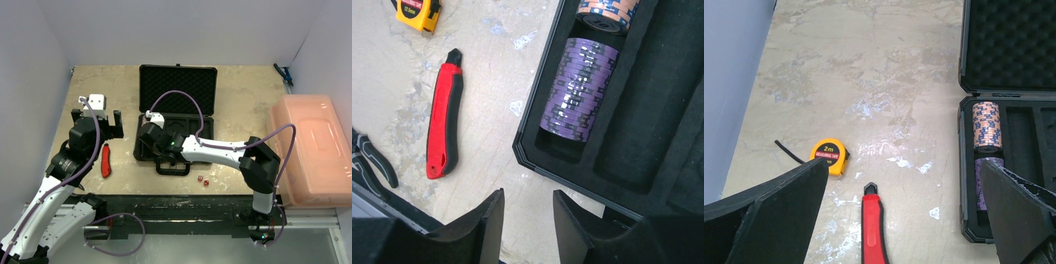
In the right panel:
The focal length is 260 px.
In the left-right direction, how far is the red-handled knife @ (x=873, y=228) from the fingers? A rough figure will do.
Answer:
Relative to the jaws, the side-to-side position of the red-handled knife @ (x=873, y=228) is 5 centimetres to the left.
